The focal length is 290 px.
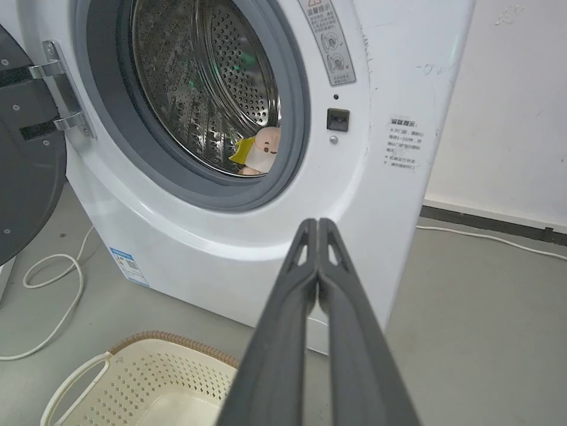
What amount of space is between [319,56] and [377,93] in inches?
2.78

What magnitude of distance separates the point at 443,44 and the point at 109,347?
78.6 centimetres

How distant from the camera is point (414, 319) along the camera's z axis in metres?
0.622

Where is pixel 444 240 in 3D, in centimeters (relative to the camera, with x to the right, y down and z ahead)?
(46.6, 7.7, 80.4)

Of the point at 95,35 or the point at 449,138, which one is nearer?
the point at 95,35

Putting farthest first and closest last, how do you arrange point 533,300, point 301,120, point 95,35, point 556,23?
point 533,300 > point 556,23 > point 95,35 > point 301,120

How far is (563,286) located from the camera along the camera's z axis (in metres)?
0.633

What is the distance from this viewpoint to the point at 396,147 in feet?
0.925

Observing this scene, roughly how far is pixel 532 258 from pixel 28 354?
4.073 ft

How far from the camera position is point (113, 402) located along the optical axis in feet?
1.487

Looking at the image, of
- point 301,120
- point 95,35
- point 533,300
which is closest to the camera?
point 301,120

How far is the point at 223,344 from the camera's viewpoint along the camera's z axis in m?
0.618

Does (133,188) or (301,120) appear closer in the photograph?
(301,120)

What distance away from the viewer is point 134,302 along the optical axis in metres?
0.755

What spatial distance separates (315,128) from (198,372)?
39.1 centimetres

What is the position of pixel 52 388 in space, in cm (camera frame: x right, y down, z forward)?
(-45.3, 34.5, 58.6)

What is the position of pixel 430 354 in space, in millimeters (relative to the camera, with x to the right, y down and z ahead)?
(302, 289, 556)

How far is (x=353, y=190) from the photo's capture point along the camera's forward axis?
0.329 metres

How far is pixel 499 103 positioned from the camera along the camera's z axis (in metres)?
0.629

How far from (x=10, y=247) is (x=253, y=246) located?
15.34 inches

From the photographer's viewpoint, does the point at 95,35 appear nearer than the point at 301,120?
No

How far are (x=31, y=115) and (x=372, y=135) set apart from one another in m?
0.473

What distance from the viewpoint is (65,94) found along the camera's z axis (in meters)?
0.466
